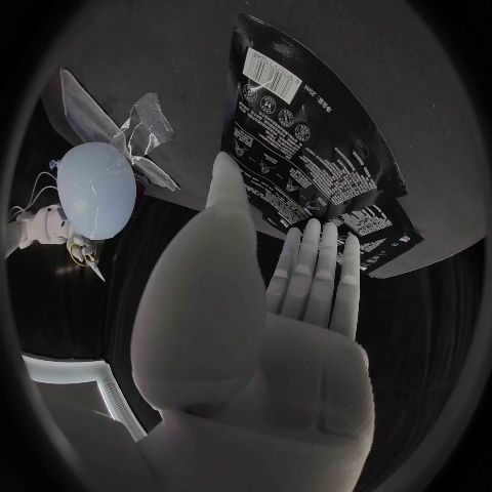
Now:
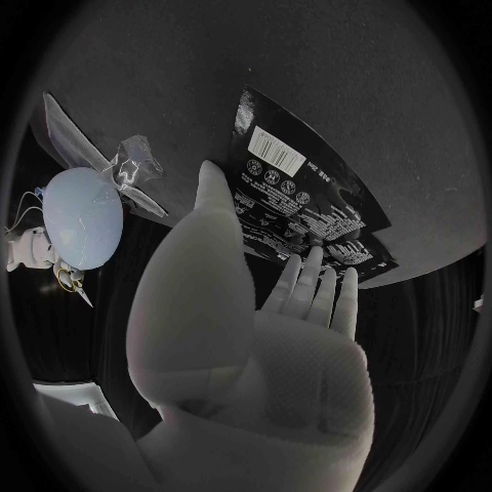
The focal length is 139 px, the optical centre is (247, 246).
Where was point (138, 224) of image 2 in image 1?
[153, 209]
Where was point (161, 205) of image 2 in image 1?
[173, 177]
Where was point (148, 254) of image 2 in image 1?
[162, 238]
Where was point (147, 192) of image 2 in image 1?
[158, 162]
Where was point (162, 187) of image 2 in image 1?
[172, 152]
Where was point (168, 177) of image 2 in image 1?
[178, 138]
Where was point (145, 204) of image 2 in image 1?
[157, 177]
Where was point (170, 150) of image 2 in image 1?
[179, 103]
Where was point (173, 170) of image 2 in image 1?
[182, 128]
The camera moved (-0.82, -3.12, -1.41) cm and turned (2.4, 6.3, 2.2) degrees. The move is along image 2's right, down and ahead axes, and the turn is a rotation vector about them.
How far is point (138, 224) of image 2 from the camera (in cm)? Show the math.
In image 1: (153, 209)
Lens distortion: too large to triangulate
Estimated depth ≈ 94.7 cm
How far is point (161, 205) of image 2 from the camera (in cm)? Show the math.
In image 1: (173, 177)
Lens distortion: too large to triangulate
Estimated depth ≈ 26.2 cm
